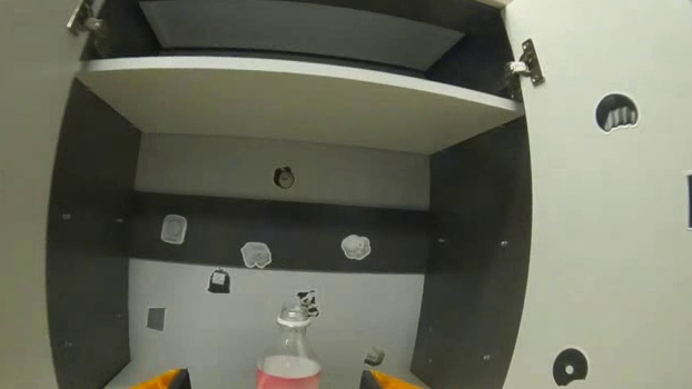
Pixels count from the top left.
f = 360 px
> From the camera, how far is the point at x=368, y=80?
0.323 m.
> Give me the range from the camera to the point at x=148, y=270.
0.464 m.
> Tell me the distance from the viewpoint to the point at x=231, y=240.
0.501 m.
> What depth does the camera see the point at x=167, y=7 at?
0.371 m.
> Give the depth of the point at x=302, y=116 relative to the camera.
0.429 m.
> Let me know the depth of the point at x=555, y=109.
0.297 m.
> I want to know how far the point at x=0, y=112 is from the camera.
0.142 m.
